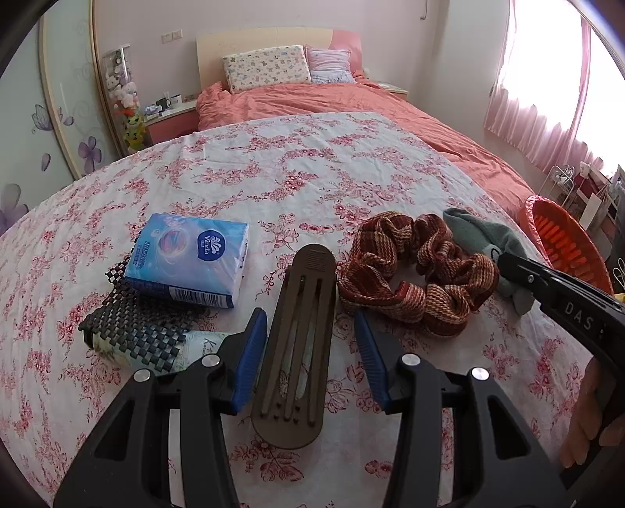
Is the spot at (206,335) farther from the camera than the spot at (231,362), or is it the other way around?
The spot at (206,335) sits farther back.
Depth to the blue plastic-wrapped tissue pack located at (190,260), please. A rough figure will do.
Looks like 12 centimetres.
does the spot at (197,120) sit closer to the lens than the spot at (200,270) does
Nope.
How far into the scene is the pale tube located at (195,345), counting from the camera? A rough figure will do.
Estimated at 10 centimetres.
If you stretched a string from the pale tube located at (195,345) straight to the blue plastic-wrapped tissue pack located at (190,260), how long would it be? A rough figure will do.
I get 5 centimetres.
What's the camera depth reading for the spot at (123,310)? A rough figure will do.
Its depth is about 11 centimetres.
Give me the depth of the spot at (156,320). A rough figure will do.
Its depth is about 11 centimetres.
